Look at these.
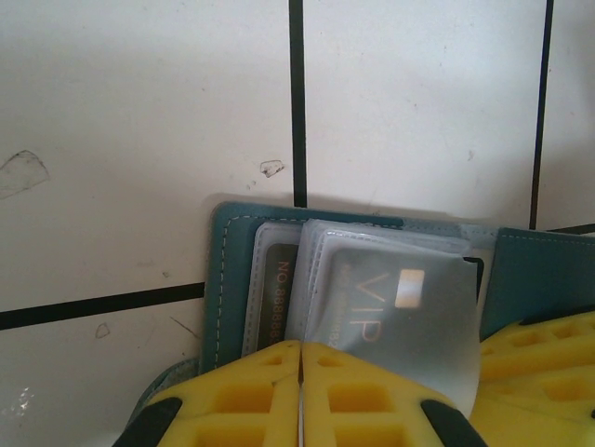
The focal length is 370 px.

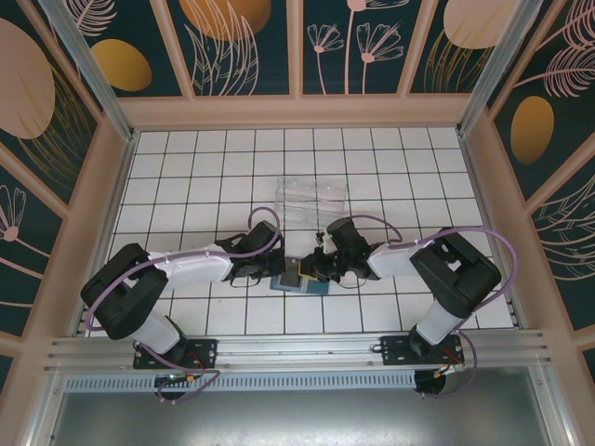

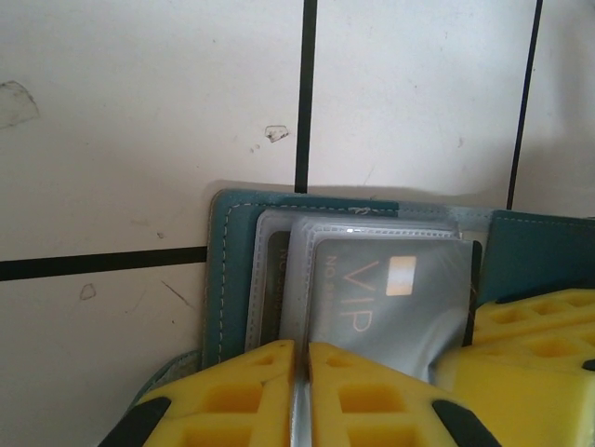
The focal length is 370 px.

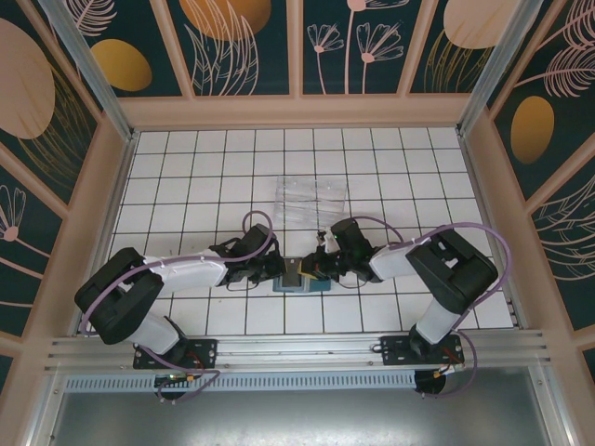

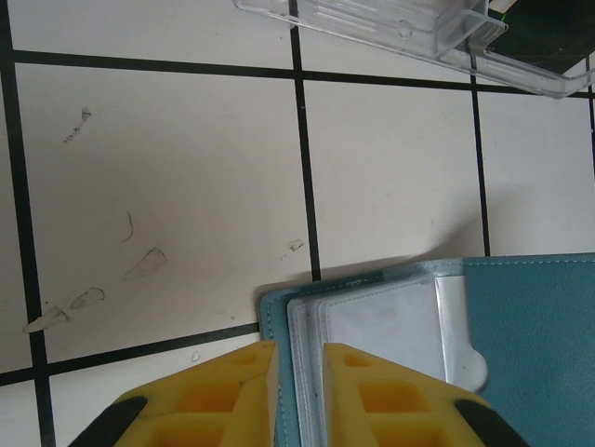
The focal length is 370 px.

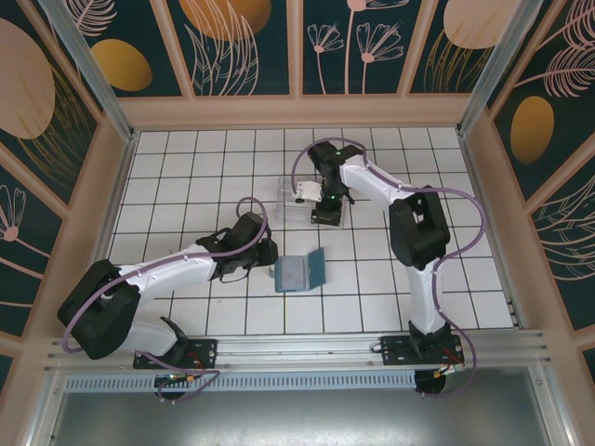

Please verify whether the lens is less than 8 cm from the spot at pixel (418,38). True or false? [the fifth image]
False.
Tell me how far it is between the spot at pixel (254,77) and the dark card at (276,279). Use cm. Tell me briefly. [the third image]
About 5.0 cm.
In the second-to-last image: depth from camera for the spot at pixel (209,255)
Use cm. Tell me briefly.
About 13.8 cm.
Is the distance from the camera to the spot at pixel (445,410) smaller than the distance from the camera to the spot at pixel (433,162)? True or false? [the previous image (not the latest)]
True.
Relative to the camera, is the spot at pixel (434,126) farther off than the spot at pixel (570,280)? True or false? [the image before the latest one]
True.
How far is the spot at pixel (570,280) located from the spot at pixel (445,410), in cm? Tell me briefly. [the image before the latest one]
It's about 12.1 cm.
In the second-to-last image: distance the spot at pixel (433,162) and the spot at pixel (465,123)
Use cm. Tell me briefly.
approx 3.0 cm
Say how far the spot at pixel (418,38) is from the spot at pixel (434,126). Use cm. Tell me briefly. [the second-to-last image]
Approximately 4.3 cm.
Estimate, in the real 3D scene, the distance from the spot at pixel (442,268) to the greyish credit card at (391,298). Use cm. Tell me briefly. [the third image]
Straight line: 2.0 cm.
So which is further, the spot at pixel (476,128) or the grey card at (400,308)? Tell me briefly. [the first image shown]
The spot at pixel (476,128) is deeper.
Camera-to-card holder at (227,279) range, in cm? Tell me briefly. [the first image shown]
Roughly 9.2 cm from the viewpoint.
